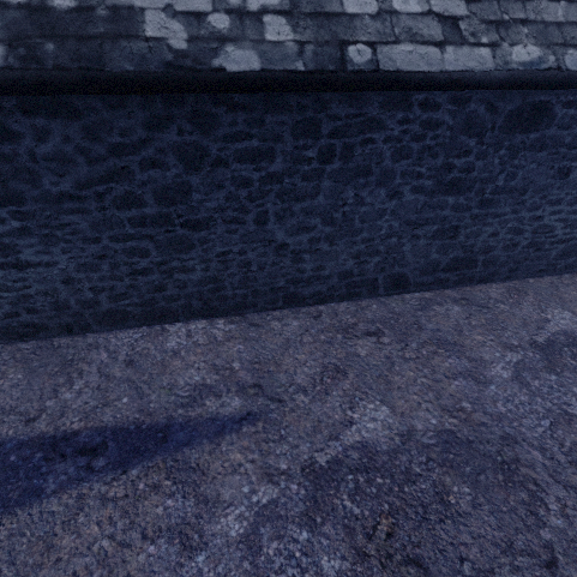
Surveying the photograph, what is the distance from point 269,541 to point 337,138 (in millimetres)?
3827

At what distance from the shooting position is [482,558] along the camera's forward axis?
9.35 feet

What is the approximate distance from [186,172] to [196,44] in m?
1.14

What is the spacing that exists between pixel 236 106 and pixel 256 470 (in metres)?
3.44

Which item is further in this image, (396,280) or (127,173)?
(396,280)

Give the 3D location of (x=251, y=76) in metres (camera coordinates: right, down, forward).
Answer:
(-0.33, -1.91, 3.48)

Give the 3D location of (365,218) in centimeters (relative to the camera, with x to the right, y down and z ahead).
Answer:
(97, -87, 477)

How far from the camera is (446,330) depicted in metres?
4.97

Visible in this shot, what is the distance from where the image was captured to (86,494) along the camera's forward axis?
10.8 feet

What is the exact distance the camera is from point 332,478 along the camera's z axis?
133 inches

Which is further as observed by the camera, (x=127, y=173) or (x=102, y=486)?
(x=127, y=173)

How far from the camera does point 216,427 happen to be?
12.5 ft

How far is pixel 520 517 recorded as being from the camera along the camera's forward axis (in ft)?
10.1

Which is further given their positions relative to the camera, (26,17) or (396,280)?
(396,280)

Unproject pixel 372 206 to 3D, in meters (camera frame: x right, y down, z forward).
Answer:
(1.04, -1.01, 4.70)

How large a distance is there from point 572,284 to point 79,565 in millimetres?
6989

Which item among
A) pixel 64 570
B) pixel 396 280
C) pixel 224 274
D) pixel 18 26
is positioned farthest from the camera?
pixel 396 280

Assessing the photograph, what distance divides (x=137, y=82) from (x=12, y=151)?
1374 mm

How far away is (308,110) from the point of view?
3.92m

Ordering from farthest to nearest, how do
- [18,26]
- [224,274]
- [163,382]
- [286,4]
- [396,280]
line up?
[396,280] > [224,274] > [163,382] > [286,4] > [18,26]

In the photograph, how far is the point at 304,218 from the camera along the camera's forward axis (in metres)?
4.61

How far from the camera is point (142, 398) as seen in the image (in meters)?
4.10

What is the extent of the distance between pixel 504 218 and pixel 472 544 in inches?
159
